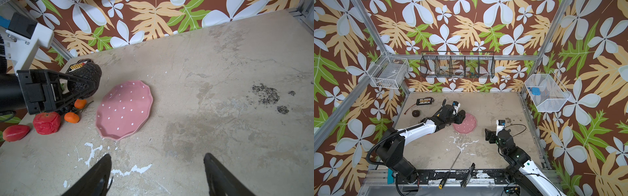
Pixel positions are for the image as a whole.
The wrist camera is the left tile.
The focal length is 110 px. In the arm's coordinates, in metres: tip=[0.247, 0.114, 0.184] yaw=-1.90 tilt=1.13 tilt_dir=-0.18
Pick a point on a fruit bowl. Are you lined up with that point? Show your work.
Fruit bowl: at (124, 110)
Spot straight below the gripper: (181, 174)
Offset right in the picture ≈ -0.156 m
Offset up in the picture ≈ 0.163 m
Picture right, in the arm's axes = (cos(yaw), sin(yaw)) = (cos(-1.90), sin(-1.90)) = (-0.323, -0.946)
Picture up, in the arm's axes = (-sin(yaw), cos(yaw)) = (0.946, -0.323)
Move = offset right × picture right + offset up × picture up = -0.156 × (-0.323, -0.946) + 0.163 × (0.946, -0.323) = (0.205, 0.095) m
Target = tip + move = (0.247, 0.114) + (0.205, 0.095) = (0.452, 0.209) m
Distance to move = √(0.205² + 0.095²) = 0.226 m
Lined up (within 0.02 m)? 0.226 ≥ 0.02, so no
